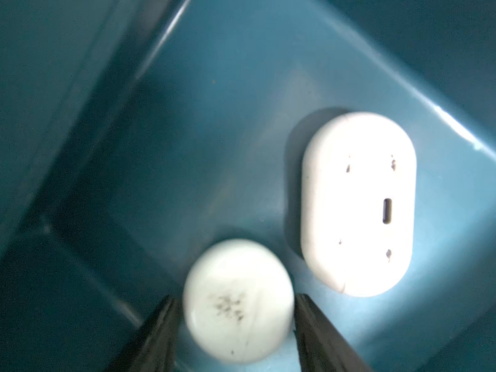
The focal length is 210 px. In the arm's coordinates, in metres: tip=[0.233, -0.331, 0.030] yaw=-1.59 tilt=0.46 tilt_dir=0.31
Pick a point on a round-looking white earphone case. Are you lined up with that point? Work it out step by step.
Round-looking white earphone case: pixel (238, 299)
Going straight down, the gripper lands at: (235, 303)
Error right in the image ≈ 0.002 m
Error up in the image ≈ 0.007 m
Image right, in the arm's axes = (cos(yaw), sin(yaw)) = (cos(-1.59), sin(-1.59)) = (-0.019, -1.000)
Image up, in the arm's axes = (-sin(yaw), cos(yaw)) = (1.000, -0.019)
Move = error right · image right + error up · image up = 0.002 · (-0.019, -1.000) + 0.007 · (1.000, -0.019) = (0.007, -0.002) m
Target = tip + move = (0.233, -0.331) + (0.007, -0.002) = (0.240, -0.333) m
Distance to move = √(0.007² + (-0.002)²) = 0.007 m
Lined up (within 0.02 m)? 0.007 < 0.02, so yes
